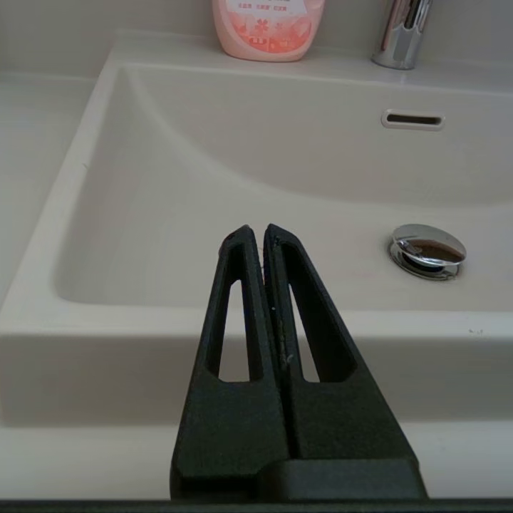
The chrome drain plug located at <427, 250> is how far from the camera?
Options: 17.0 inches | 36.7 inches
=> 17.0 inches
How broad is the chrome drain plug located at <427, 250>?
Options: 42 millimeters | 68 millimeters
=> 68 millimeters
